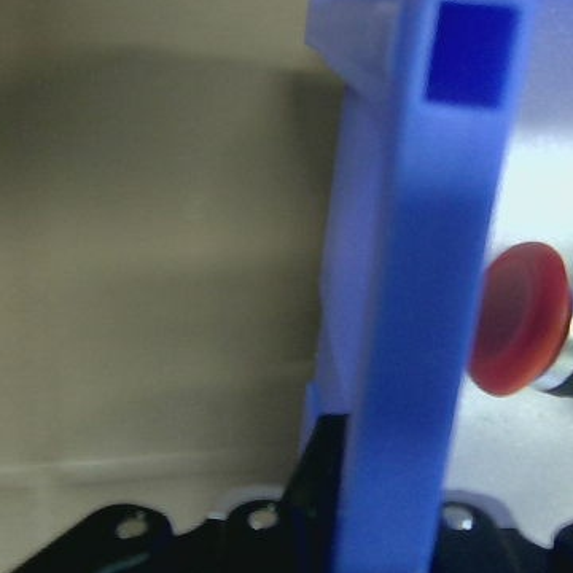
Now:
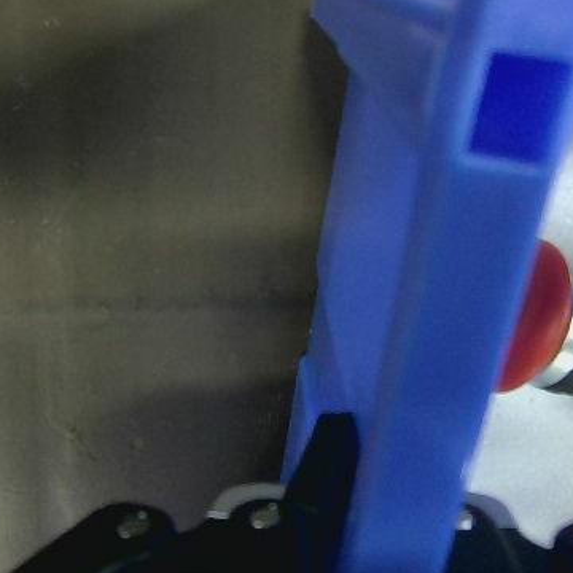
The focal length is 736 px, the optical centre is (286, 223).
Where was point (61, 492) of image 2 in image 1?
hidden
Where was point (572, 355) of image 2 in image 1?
moved
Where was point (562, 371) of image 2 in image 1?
moved
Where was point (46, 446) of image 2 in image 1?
hidden
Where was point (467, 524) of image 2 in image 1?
on the gripper
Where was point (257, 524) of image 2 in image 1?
on the gripper
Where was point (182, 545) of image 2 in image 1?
on the gripper
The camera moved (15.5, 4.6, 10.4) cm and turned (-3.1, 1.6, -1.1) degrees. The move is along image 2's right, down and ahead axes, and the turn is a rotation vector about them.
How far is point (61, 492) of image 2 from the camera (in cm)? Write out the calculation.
In image 1: hidden, so can't triangulate
Estimated depth ≈ 23.3 cm
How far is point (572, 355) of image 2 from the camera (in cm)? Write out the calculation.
In image 1: it moved, so can't triangulate
Estimated depth ≈ 17.5 cm
